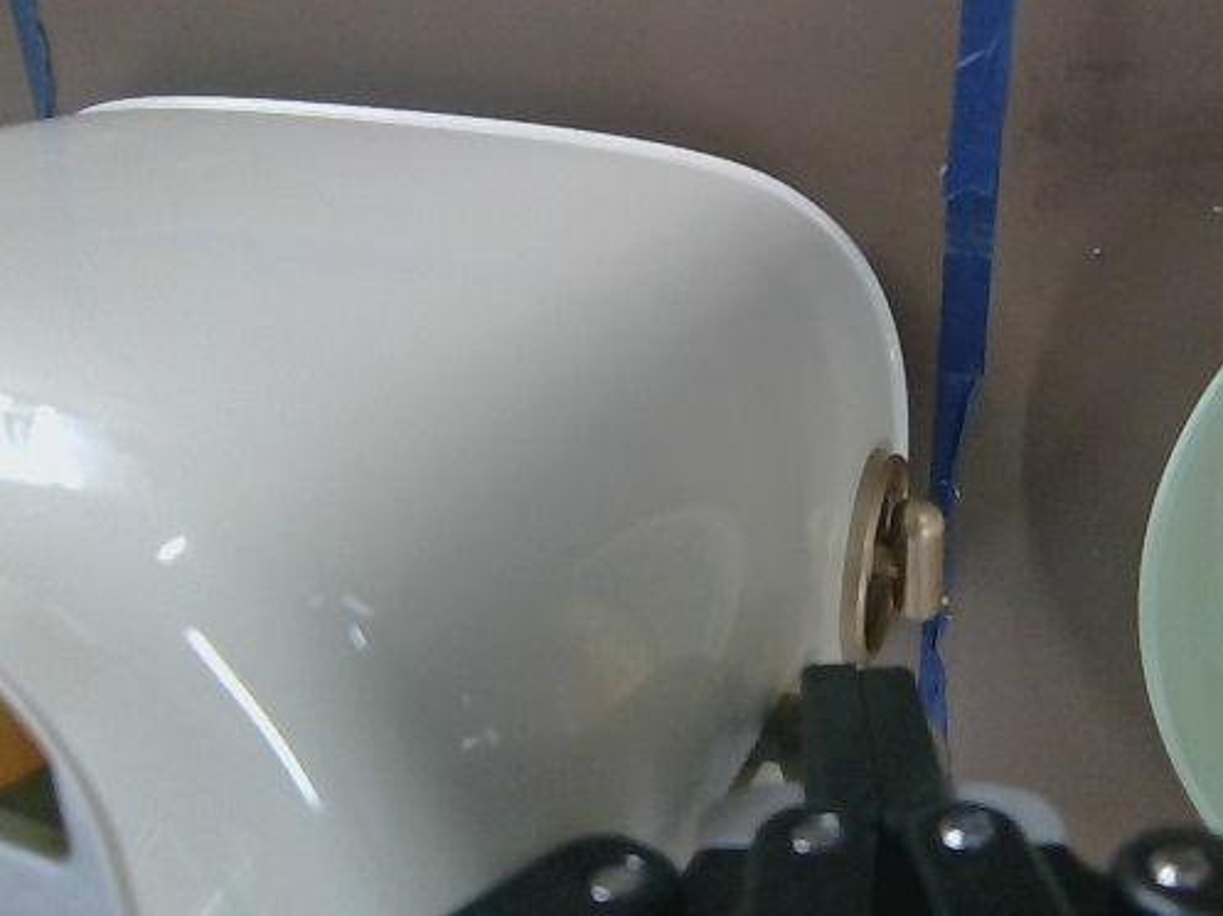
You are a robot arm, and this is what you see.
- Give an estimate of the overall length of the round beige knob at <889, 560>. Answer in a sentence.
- I make the round beige knob at <889, 560> about 3.3 cm.
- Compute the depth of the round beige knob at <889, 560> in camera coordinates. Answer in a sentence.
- The round beige knob at <889, 560> sits about 20.9 cm away.
